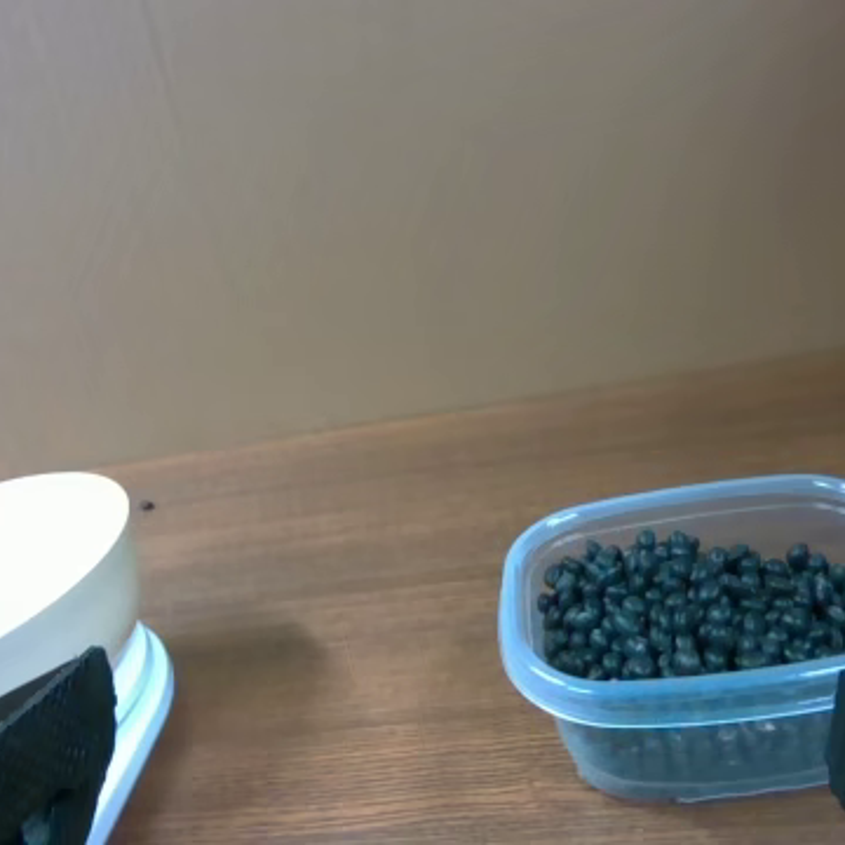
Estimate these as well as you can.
- In the image from the wrist camera, what shift lines the gripper up on the bowl seen at (705, 738), in m? Answer in a sentence.
- To line the gripper up with the bowl seen at (705, 738), it should move 0.073 m to the right and 0.129 m down.
- how much further does the gripper need to advance to be level with the bowl seen at (705, 738)
Answer in m. Answer in a sentence.
- The approach depth from the fingertips to the bowl seen at (705, 738) is about 0.114 m.
